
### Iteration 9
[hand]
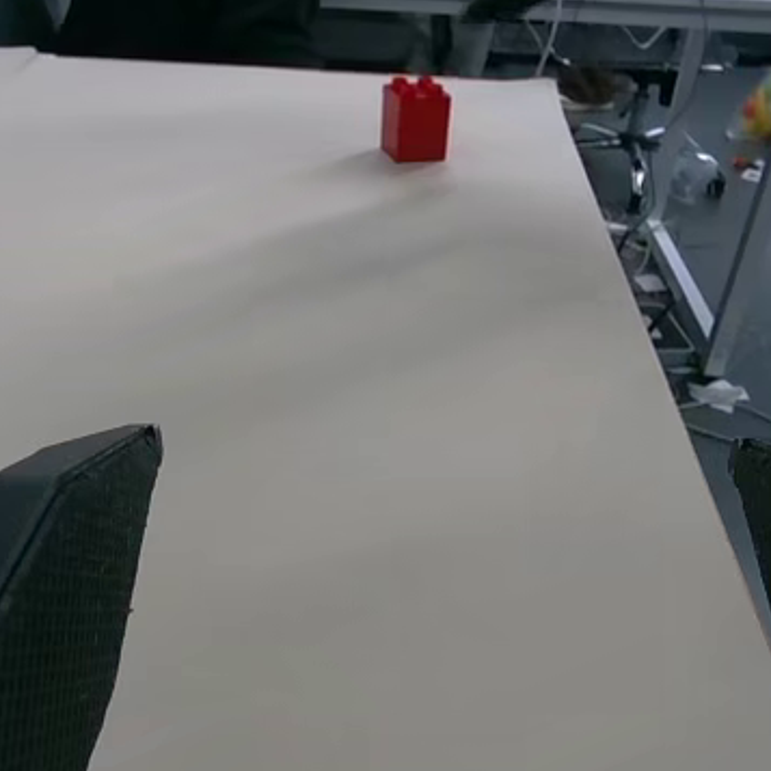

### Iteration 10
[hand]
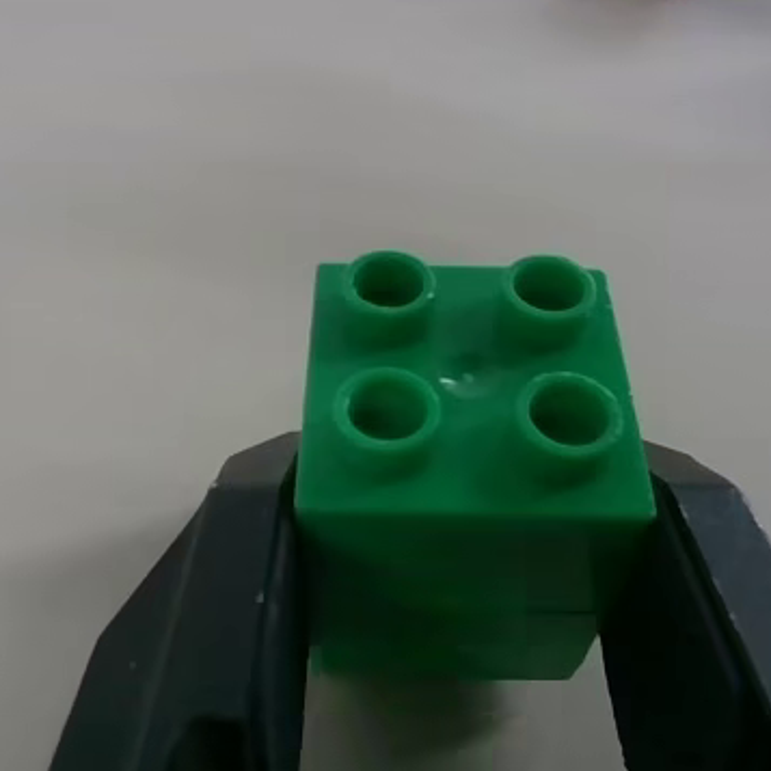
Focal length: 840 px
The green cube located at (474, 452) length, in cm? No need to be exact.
5 centimeters
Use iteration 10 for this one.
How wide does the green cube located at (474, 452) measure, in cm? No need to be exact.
3 centimeters
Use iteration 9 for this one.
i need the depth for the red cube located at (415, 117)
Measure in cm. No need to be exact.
50 centimeters
